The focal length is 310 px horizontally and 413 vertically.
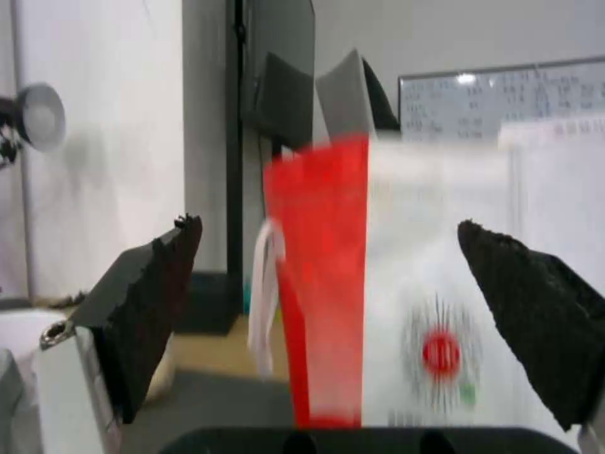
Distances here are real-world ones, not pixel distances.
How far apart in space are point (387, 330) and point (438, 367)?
0.032m

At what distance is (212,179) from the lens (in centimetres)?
98.2

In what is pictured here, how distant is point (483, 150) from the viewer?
172 mm

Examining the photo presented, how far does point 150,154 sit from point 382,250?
0.853m

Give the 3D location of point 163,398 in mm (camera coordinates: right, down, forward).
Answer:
(-234, 218, 505)

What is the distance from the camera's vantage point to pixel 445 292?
0.175 meters

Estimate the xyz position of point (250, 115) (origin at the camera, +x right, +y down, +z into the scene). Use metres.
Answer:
(-0.146, -0.226, 0.838)

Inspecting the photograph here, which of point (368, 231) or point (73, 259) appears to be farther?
point (73, 259)

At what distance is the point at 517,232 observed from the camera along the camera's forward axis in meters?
0.170

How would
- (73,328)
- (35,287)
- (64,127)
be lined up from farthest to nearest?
(35,287) > (64,127) > (73,328)

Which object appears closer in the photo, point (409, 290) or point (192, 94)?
point (409, 290)

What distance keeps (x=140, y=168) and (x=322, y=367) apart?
2.780 feet

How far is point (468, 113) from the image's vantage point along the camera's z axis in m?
2.213

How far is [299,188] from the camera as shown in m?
0.225

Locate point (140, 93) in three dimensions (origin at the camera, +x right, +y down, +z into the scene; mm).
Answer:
(-461, -279, 859)

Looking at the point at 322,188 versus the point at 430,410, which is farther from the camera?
the point at 322,188

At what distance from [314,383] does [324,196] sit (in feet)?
0.319

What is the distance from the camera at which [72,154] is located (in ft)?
2.997

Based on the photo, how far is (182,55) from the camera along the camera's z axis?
0.835m

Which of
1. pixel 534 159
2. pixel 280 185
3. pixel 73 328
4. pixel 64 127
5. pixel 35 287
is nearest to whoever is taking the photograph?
pixel 73 328

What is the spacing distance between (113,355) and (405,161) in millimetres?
158

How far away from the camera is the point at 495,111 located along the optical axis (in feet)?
7.256

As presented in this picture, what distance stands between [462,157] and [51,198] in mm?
1156
